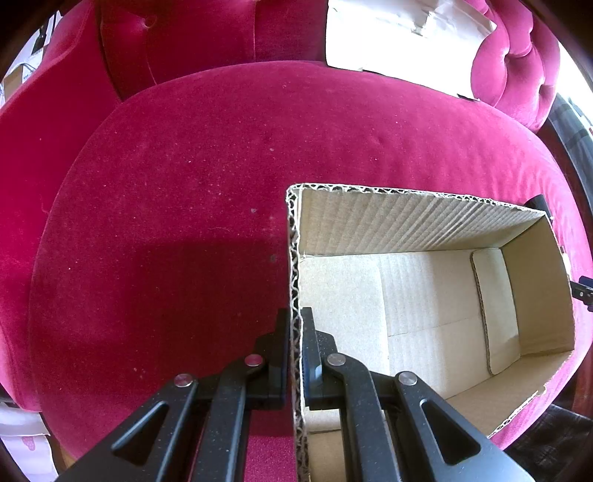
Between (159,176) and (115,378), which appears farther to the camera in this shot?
(159,176)

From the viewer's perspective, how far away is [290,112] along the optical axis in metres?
0.196

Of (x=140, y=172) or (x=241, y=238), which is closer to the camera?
(x=241, y=238)

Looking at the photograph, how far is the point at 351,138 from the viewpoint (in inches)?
7.26

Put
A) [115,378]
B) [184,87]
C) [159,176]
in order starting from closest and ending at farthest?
[115,378], [159,176], [184,87]

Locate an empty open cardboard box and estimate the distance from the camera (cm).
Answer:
[407, 222], 10.6 cm

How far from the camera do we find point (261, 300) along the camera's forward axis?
0.440 feet

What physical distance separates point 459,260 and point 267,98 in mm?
244

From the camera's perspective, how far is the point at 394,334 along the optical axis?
0.126 m

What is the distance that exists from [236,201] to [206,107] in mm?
144

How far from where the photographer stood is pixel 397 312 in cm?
13.1

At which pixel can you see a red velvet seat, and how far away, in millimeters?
[185,185], 163 millimeters

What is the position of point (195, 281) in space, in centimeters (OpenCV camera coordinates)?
(-6.3, 1.6, 13.7)

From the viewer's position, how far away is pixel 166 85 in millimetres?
237

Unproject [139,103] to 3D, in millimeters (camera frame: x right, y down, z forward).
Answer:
(-228, -225, 221)

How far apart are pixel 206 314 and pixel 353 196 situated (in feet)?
0.350

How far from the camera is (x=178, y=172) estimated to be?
0.168 metres

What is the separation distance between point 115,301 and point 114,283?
1.5 cm

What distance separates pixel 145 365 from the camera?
0.380ft
